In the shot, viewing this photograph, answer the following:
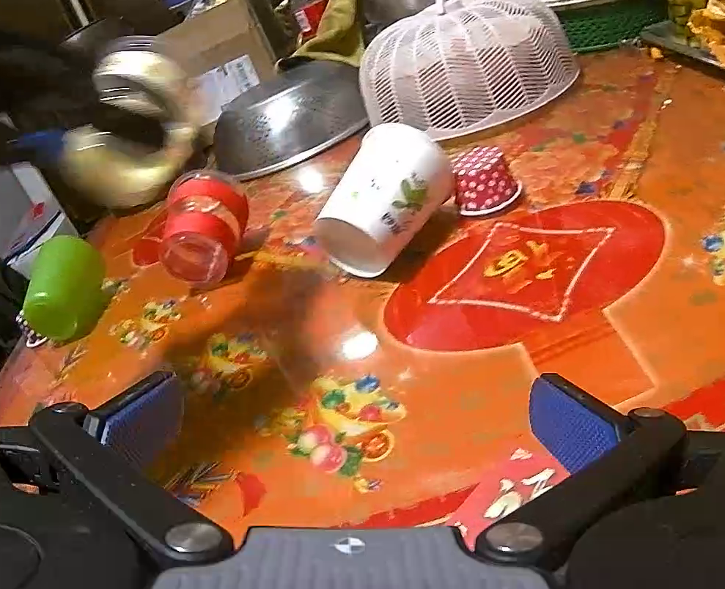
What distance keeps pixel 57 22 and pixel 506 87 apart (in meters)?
1.144

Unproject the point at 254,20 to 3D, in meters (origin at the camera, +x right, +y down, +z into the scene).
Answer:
(-0.157, -0.395, 0.708)

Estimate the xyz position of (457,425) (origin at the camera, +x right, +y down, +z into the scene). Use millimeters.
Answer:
(41, 57, 229)

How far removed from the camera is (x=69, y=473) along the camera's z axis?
7.0 centimetres

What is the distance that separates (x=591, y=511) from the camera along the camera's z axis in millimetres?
64

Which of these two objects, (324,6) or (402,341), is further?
(324,6)

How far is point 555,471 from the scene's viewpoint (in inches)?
7.55

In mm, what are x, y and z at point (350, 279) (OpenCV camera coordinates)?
(-8, -10, 351)

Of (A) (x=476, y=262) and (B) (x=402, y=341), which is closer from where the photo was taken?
(B) (x=402, y=341)

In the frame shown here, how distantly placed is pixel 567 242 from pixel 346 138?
33.7 cm

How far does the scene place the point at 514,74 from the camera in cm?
41.6

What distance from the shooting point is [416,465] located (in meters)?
0.221

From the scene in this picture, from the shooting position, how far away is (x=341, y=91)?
591 millimetres

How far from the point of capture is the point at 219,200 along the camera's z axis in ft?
1.326

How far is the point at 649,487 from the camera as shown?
7.5 centimetres

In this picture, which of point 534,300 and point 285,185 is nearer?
point 534,300

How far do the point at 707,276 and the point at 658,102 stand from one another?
219mm

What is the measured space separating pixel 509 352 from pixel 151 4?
3.926 ft

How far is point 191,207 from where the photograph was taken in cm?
39.6

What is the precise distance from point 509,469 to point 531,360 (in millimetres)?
58

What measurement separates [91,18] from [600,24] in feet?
3.649

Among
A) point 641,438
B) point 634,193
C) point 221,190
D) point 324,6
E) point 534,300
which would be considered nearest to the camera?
point 641,438

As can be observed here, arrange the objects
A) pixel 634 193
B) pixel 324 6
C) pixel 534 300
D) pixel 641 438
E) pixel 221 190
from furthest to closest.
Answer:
pixel 324 6 > pixel 221 190 > pixel 634 193 > pixel 534 300 > pixel 641 438
